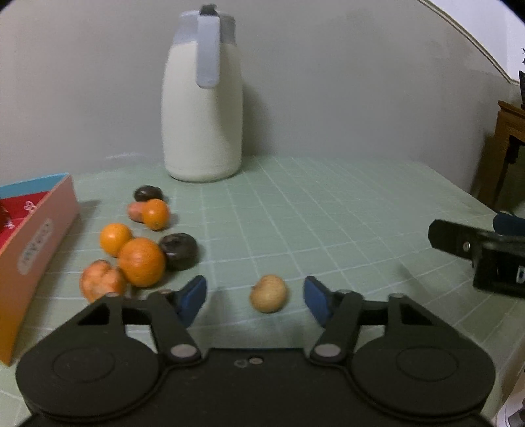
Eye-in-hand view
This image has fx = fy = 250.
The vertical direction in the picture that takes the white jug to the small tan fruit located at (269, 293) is down.
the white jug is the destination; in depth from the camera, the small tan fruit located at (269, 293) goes farther
